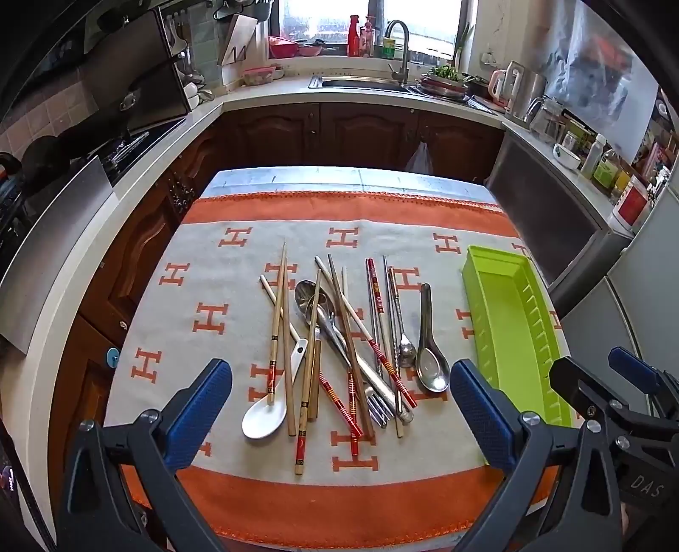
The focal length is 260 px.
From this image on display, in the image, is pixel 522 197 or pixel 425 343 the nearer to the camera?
pixel 425 343

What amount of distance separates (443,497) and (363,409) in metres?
0.137

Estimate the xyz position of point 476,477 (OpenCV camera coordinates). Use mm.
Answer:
(150, 206, 199)

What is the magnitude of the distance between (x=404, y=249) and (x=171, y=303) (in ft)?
1.175

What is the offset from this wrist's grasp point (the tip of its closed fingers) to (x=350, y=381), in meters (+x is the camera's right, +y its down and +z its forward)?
(0.013, 0.065, 0.138)

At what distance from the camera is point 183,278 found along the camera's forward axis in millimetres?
344

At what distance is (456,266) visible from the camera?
37.8 cm

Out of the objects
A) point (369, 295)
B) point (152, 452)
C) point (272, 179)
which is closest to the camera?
point (152, 452)

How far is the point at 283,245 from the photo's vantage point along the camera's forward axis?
387 mm

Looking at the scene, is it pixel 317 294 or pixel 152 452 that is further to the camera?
pixel 317 294

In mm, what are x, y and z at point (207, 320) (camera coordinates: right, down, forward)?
(-169, 41, 307)

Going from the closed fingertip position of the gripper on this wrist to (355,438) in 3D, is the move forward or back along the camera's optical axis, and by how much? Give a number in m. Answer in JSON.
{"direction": "forward", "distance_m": 0.101}

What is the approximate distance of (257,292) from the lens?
33.6 centimetres

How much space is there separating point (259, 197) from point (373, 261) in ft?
0.846

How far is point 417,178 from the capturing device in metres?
0.540

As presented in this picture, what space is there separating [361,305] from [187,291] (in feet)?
0.810

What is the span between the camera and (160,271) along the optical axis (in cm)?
35.1

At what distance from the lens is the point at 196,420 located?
76 mm

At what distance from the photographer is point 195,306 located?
0.317 meters

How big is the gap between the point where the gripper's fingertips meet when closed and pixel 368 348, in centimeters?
17.2

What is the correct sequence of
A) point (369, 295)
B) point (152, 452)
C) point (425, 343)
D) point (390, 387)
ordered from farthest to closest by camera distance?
point (369, 295)
point (425, 343)
point (390, 387)
point (152, 452)

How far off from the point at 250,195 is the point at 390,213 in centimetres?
26.7

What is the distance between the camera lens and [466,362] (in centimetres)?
10.0

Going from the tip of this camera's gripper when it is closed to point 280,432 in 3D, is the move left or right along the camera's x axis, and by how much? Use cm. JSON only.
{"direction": "left", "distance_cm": 5.9}

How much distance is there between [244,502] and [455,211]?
564mm

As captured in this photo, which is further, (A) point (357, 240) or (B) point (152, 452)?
(A) point (357, 240)

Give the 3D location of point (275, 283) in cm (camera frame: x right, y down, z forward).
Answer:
(-8.4, -0.7, 34.5)
